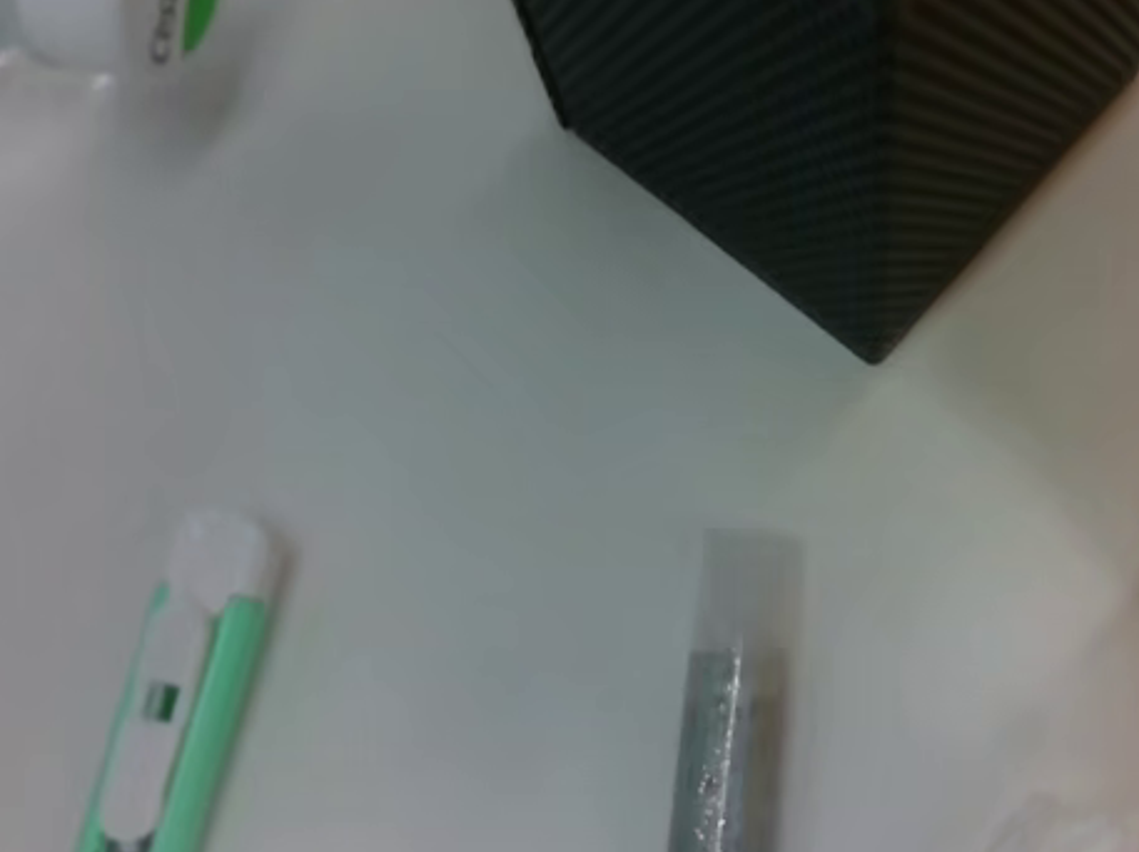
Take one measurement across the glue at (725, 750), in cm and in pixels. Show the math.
Real size ≈ 1.5 cm
Edge pixels: (679, 747), (783, 755)
Size in the image = √((783 − 679)² + (755 − 747)²) = 104 px
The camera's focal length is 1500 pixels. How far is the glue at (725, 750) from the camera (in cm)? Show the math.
Depth = focal length × real size ÷ size in the image = 1500 × 1.5 ÷ 104 = 21.6 cm
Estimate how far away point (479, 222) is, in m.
0.253
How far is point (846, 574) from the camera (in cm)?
22.9
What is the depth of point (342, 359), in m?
0.246
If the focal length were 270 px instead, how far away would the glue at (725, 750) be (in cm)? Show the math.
Depth = focal length × real size ÷ size in the image = 270 × 1.5 ÷ 104 = 3.9 cm
